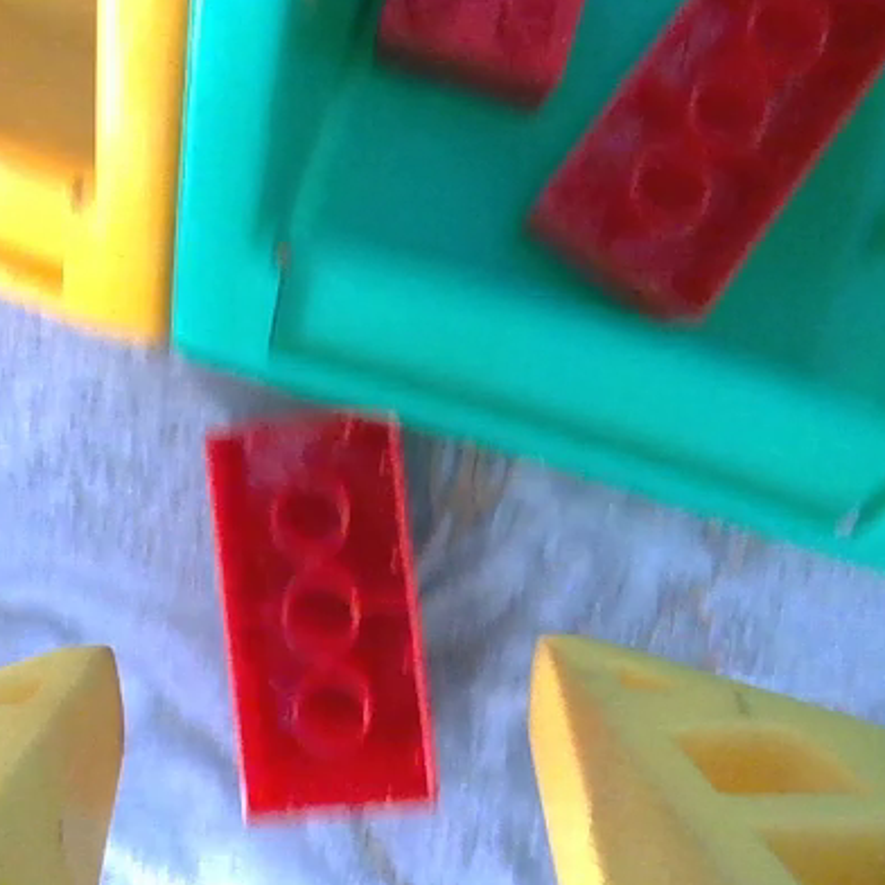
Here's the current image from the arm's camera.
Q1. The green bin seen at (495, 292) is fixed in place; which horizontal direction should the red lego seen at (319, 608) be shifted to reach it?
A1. right

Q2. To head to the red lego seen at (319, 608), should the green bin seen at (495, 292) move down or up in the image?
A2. down

